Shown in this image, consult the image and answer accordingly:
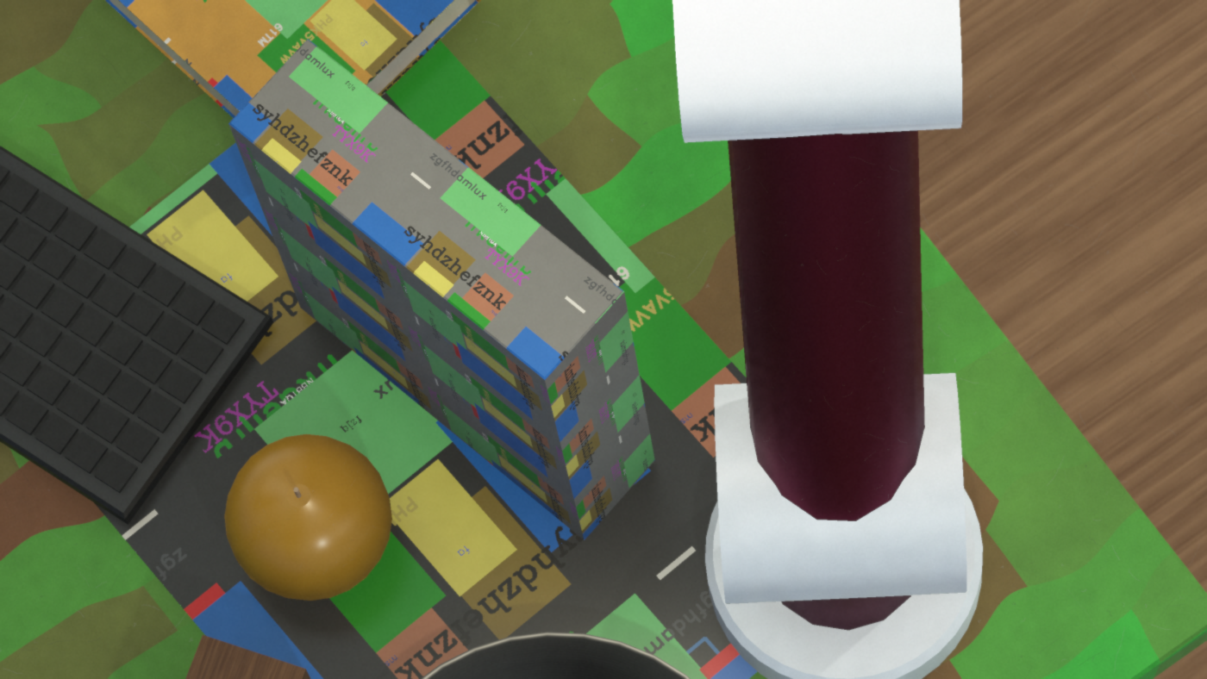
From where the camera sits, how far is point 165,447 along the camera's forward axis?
233.4 centimetres

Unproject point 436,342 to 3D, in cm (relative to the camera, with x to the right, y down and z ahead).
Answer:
(-8.0, 0.1, 217.9)

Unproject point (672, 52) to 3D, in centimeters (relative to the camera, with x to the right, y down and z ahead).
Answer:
(3.7, -15.1, 240.2)

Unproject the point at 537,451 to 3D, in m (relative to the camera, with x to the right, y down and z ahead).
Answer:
(-0.032, 0.054, 2.216)

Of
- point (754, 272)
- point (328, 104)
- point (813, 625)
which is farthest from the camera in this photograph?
point (813, 625)

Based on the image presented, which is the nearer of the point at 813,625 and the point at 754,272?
the point at 754,272

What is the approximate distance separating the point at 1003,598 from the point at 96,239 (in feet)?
1.66

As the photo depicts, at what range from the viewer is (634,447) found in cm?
227.7

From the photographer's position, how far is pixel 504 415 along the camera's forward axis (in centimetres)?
220.4

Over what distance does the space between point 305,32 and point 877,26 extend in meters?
0.62

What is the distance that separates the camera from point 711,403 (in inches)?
92.02

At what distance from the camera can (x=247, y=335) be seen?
92.53 inches

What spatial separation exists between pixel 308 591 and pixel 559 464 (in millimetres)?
157

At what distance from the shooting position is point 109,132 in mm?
2408

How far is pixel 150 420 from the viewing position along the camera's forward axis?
7.663ft

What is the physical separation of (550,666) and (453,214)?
29.2 centimetres

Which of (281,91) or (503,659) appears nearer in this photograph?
(281,91)

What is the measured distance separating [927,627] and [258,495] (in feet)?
1.11

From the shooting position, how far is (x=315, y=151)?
6.922 ft

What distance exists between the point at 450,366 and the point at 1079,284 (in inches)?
43.66

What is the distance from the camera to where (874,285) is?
77.75 inches

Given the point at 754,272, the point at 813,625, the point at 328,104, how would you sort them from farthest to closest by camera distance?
the point at 813,625 > the point at 328,104 > the point at 754,272

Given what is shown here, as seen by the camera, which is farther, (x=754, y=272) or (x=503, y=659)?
(x=503, y=659)
